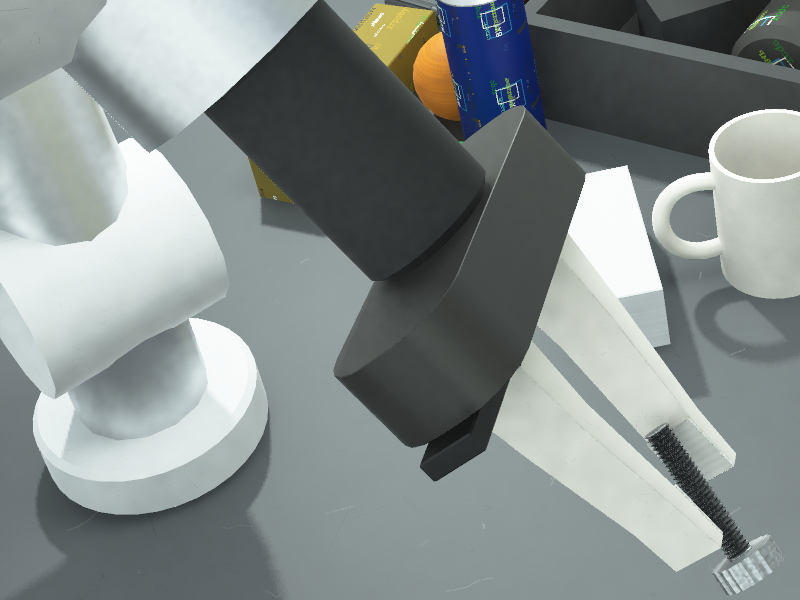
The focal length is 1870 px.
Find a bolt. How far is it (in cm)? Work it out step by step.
Location: (740, 552)
Edge pixels: (657, 428), (758, 580)
Size in pixels = √((758 - 657)² + (580 - 428)²) = 182 px
Physical size ≈ 4.9 cm
Depth = focal length · physical size / size in pixels = 1870 · 4.9 / 182 = 50.3 cm
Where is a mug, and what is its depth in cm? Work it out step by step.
Location: (747, 204)
Edge pixels: (726, 123), (726, 279)
Size in pixels = 279 - 123 = 156 px
Physical size ≈ 9.2 cm
Depth = focal length · physical size / size in pixels = 1870 · 9.2 / 156 = 110.3 cm
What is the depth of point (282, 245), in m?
1.191
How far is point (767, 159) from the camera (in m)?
1.078
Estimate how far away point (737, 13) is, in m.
1.202
